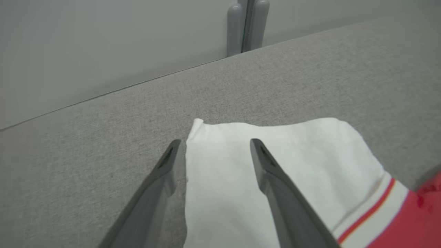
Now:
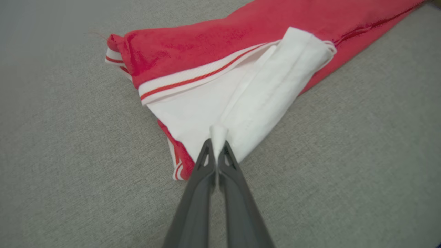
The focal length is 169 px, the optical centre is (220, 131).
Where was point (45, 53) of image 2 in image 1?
[38, 204]
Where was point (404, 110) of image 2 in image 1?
out of view
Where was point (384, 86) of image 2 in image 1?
out of view
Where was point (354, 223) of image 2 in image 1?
out of view
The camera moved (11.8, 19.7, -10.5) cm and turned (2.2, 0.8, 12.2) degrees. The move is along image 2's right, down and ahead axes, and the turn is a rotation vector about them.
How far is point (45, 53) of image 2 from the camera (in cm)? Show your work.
Match in image 1: (38, 204)
Lens distortion: too large to triangulate
Depth ≈ 22.0 cm
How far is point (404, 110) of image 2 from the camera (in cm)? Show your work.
Match in image 1: out of view, so can't triangulate
Depth ≈ 14.5 cm
